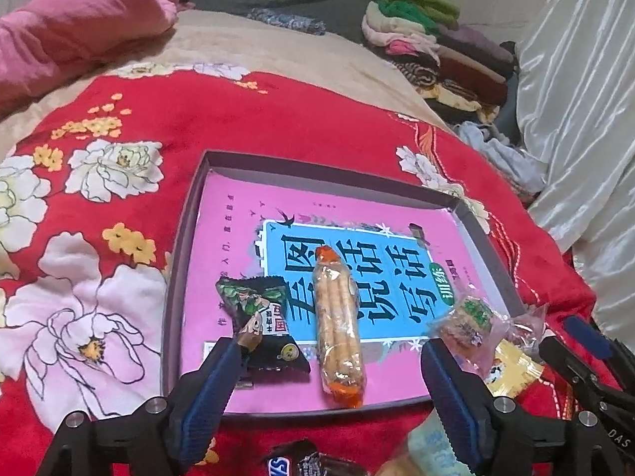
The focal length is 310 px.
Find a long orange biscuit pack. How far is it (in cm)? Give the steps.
Location: (337, 324)
Endpoints: (317, 328), (357, 324)
Size in the image = sqrt((357 - 317)^2 + (328 - 324)^2) = 40 px
Actual size ≈ 2.4 cm
Distance from the camera = focal length * actual size / size in the image = 310 * 2.4 / 40 = 18.6 cm
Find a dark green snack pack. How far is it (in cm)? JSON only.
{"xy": [260, 314], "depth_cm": 17.2}
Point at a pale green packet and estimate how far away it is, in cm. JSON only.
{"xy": [432, 469], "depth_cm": 13.6}
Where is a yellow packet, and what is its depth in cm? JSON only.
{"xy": [512, 367], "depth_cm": 17.5}
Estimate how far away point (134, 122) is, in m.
0.289
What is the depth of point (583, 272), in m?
1.227
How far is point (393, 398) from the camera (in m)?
0.196
